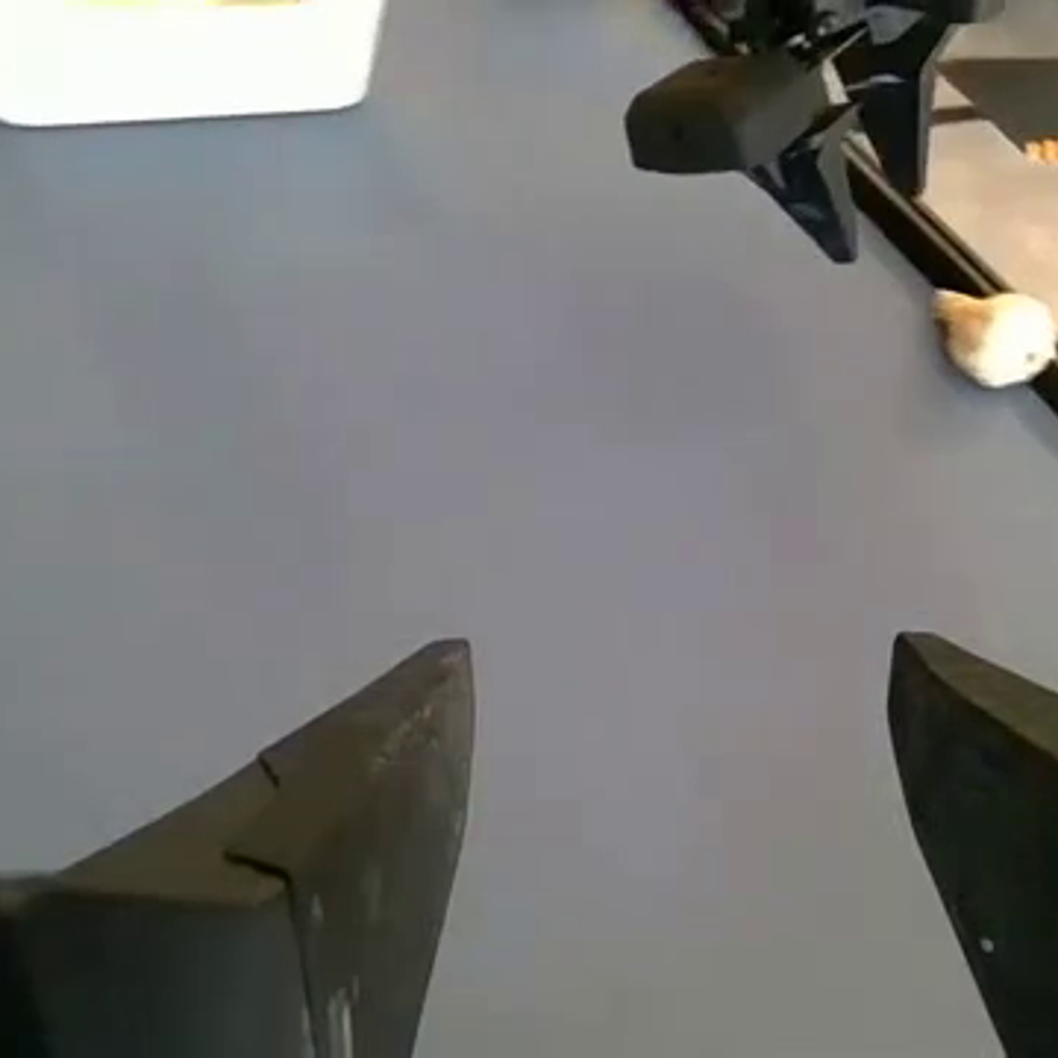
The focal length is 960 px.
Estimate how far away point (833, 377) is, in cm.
45.1
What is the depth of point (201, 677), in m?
0.297
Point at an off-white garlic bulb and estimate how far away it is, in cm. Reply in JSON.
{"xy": [1003, 333], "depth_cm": 44.3}
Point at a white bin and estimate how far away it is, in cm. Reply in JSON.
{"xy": [69, 60], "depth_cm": 40.6}
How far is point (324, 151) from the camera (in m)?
0.469
